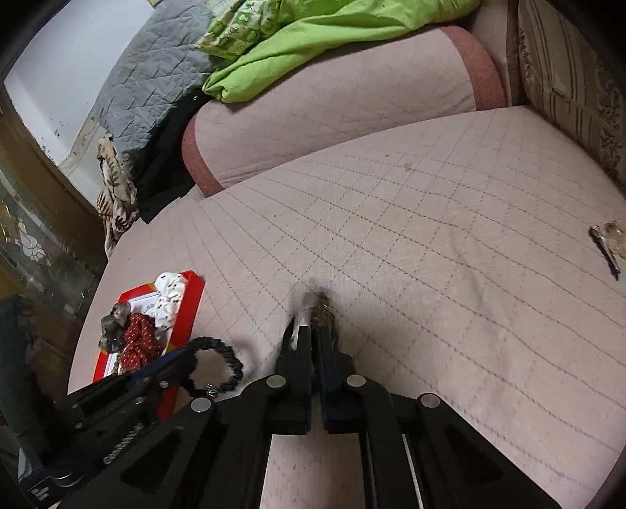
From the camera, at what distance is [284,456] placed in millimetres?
156

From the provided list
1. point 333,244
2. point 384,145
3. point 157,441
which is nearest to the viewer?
point 157,441

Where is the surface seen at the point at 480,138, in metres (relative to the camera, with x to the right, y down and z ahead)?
(0.267, -0.205, 0.261)

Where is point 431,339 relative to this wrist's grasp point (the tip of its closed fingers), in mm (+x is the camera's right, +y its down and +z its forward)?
(95, 18, 38)

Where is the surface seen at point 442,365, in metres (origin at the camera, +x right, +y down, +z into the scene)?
(0.100, 0.071, 0.151)

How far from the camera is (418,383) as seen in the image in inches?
6.01

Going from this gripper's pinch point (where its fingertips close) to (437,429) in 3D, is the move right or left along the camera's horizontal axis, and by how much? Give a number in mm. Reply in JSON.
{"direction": "right", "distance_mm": 36}

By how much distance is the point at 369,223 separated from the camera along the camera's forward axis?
0.866ft

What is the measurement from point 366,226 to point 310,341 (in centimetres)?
18.5

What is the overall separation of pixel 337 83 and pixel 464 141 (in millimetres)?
257

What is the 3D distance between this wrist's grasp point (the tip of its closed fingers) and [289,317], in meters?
0.113

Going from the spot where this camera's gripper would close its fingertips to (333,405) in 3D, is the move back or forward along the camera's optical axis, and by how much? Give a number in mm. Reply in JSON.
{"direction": "back", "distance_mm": 58}

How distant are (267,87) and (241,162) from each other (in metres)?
0.186

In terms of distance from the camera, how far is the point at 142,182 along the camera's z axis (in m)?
0.617

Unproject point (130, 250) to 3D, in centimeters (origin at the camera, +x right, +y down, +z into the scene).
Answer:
(-56.7, -6.2, 61.0)

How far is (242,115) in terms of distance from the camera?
428mm

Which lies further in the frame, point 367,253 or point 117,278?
point 117,278

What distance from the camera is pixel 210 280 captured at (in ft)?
1.097

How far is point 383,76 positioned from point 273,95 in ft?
0.735

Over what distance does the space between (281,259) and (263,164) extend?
315mm

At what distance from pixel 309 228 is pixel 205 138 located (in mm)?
401

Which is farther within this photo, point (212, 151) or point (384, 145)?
point (212, 151)

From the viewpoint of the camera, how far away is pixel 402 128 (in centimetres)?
36.4

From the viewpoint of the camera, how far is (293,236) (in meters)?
0.307

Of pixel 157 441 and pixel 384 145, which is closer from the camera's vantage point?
pixel 157 441

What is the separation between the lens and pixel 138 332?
0.282 metres

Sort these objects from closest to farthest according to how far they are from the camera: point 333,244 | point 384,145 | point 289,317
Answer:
point 289,317, point 333,244, point 384,145
